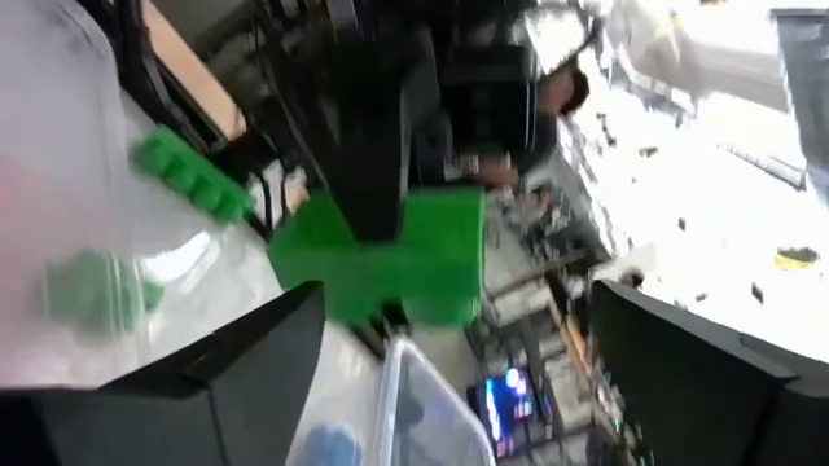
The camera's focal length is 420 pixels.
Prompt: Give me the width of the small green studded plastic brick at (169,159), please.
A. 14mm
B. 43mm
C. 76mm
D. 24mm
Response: B. 43mm

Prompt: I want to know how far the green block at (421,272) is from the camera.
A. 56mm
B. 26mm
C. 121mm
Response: C. 121mm

